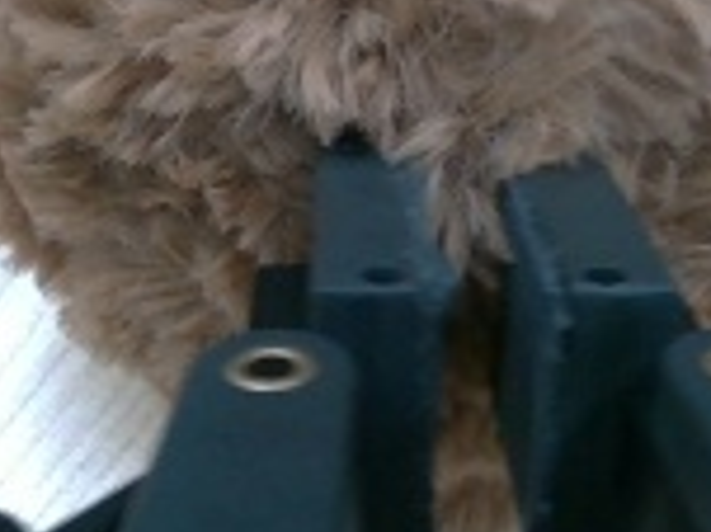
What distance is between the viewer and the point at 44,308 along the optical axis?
0.18 metres

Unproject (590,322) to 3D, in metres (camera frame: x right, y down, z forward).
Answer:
(0.019, 0.004, 0.081)

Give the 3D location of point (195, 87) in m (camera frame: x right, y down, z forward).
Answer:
(-0.016, -0.018, 0.103)

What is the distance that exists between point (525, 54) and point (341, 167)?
0.02 meters

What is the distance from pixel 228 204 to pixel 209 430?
0.137 feet

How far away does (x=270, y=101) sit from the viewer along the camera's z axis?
10.3 centimetres

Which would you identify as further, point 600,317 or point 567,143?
point 567,143

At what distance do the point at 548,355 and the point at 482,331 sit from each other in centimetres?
2.1

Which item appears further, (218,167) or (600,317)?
(218,167)

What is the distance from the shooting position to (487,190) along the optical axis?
0.10 metres

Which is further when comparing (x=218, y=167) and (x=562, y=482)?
(x=218, y=167)

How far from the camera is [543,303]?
85mm

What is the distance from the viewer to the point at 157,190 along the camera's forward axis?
111 mm

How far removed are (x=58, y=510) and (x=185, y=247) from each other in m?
0.07

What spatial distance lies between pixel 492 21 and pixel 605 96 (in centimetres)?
1.4

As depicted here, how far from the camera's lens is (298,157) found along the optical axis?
0.347 feet

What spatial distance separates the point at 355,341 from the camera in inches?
3.23

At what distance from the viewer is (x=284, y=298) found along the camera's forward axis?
0.10m

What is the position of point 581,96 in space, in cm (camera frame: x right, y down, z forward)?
(2.3, -1.7, 10.2)

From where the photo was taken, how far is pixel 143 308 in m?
0.12
